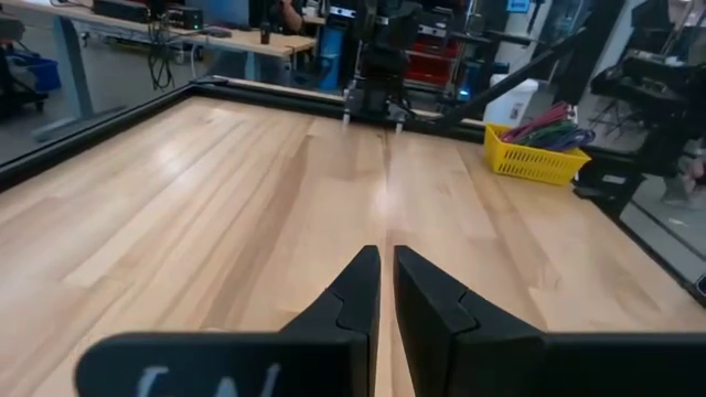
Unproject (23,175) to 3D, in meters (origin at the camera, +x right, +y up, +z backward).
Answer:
(-0.352, 0.028, -0.375)

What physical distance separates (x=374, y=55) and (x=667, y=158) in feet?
2.133

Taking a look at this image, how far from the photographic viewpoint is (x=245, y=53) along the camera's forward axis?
7.158ft

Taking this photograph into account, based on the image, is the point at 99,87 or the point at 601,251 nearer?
the point at 601,251

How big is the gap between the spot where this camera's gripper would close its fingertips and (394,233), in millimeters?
294

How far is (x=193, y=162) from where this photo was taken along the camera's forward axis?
0.471 m

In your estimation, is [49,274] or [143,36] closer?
[49,274]

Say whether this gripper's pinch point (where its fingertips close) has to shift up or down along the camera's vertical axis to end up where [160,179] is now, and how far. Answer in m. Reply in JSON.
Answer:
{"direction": "up", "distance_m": 0.046}

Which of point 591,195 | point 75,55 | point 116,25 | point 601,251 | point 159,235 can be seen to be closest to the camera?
point 159,235

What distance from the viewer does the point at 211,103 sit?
697 millimetres

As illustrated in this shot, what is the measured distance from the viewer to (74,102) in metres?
2.599

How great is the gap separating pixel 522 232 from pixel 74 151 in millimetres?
568

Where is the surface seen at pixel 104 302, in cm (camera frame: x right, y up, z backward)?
(-18.5, -7.4, -26.1)

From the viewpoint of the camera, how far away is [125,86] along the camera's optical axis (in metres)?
3.135

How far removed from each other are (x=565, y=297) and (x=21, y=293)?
461 millimetres

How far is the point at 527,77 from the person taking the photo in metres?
0.670

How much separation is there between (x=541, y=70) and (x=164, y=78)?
1.954m

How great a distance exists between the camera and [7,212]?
1.081 feet

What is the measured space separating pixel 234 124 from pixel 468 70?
3.984m

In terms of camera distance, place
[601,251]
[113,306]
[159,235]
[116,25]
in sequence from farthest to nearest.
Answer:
[116,25] > [601,251] > [159,235] > [113,306]

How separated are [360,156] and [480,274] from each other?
289mm

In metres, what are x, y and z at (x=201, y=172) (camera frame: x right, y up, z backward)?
(-0.196, 0.037, -0.451)

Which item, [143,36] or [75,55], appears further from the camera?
[75,55]

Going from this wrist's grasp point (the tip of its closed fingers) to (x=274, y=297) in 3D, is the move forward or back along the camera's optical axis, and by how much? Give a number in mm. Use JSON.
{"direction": "forward", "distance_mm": 182}

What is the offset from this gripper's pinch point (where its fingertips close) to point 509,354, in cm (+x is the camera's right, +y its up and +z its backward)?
(0.8, 0.1, 6.7)

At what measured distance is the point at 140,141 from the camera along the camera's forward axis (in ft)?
1.648

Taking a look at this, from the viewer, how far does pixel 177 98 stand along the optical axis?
66.7 centimetres
